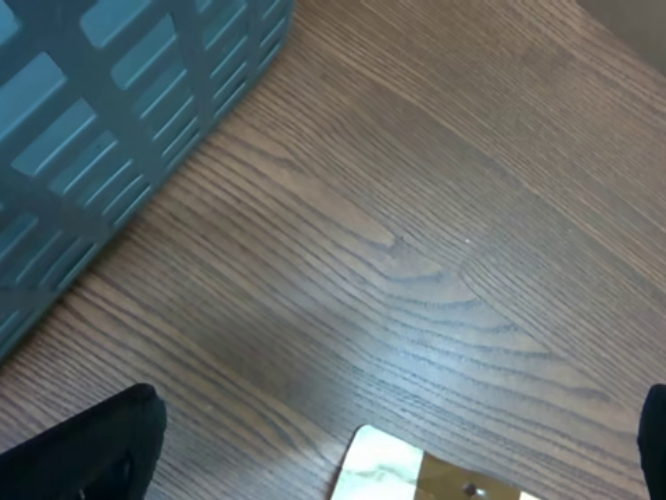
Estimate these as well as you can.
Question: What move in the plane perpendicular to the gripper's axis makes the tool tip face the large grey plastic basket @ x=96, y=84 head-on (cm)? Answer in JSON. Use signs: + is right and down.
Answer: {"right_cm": -8.5, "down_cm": -5.9}

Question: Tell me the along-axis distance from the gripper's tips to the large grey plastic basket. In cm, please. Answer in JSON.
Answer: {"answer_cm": 6.4}

